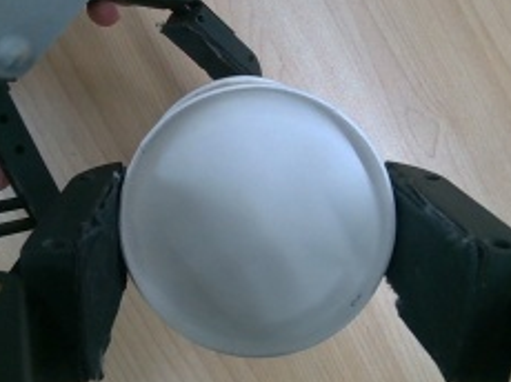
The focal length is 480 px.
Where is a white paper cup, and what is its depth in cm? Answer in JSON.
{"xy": [258, 209], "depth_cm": 8.8}
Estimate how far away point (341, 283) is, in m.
0.090
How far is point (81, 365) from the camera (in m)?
0.074
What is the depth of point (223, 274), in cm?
9.0
